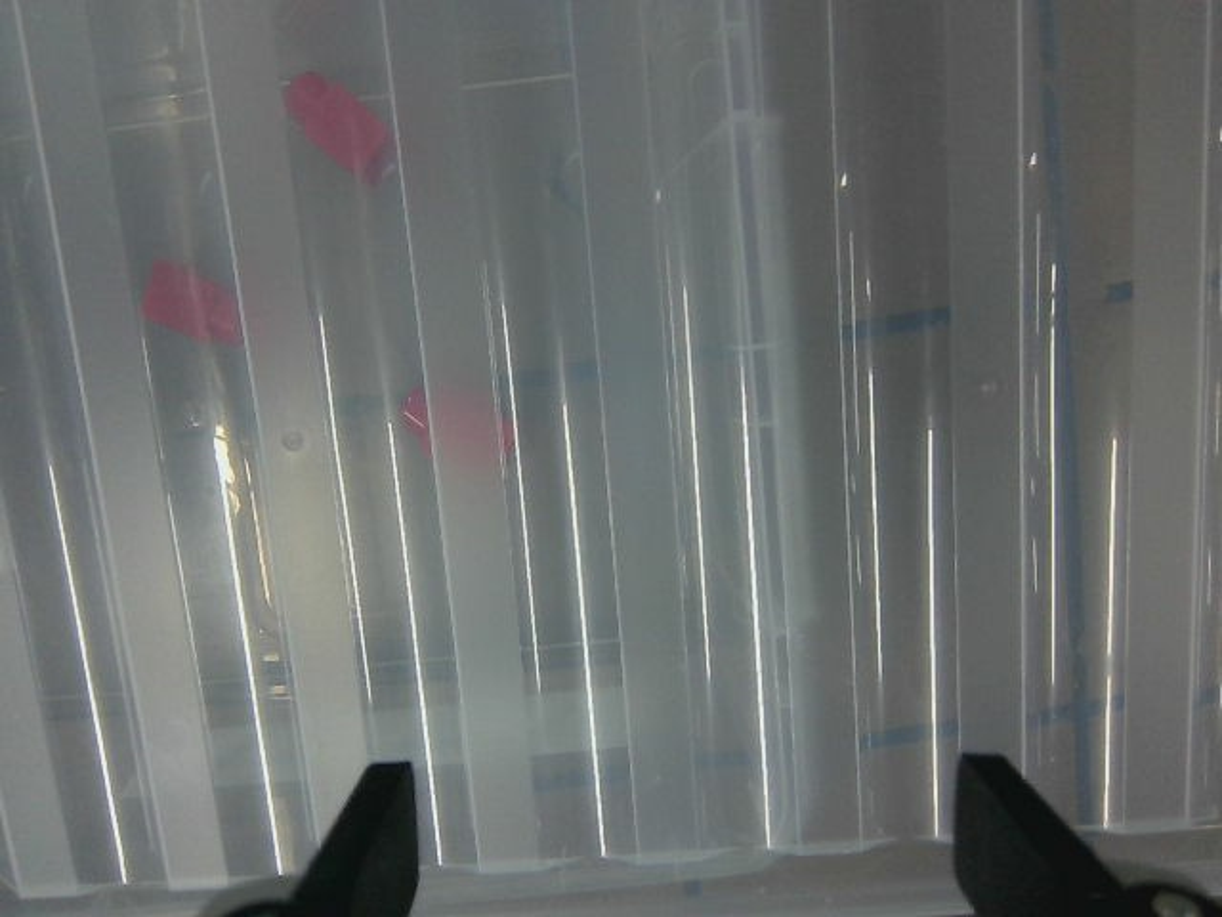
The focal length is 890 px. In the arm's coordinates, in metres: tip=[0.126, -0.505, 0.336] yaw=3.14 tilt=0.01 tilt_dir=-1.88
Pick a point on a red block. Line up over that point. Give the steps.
Red block: at (329, 113)
Spot straight below the gripper: (636, 499)
Offset right in the image ≈ -0.154 m
Offset up in the image ≈ 0.208 m
Image right, in the arm's axes = (cos(yaw), sin(yaw)) = (cos(3.14), sin(3.14)) = (-1.000, 0.002)
Image up, in the arm's axes = (-sin(yaw), cos(yaw)) = (-0.002, -1.000)
Move = offset right × image right + offset up × image up = -0.154 × (-1.000, 0.002) + 0.208 × (-0.002, -1.000) = (0.154, -0.208) m
Target = tip + move = (0.126, -0.505) + (0.154, -0.208) = (0.280, -0.713) m
Distance to move = √(0.154² + (-0.208)²) = 0.259 m
Lined up already (within 0.02 m)? 0.259 ≥ 0.02, so no
